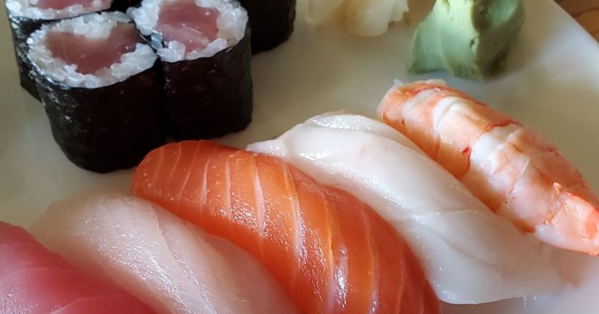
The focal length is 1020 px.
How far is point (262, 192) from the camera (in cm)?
21.0
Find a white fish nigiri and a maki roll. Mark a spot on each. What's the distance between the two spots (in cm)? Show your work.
White fish nigiri: at (420, 206), depth ≈ 20.4 cm
Maki roll: at (98, 89), depth ≈ 21.8 cm
Difference across the image ≈ 7.1 cm
Depth difference = 21.8 - 20.4 = 1.4 cm
Total distance = √(difference across the image² + depth difference²) = √(7.1² + 1.4²) = 7.2 cm
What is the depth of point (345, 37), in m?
0.27
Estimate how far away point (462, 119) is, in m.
0.22
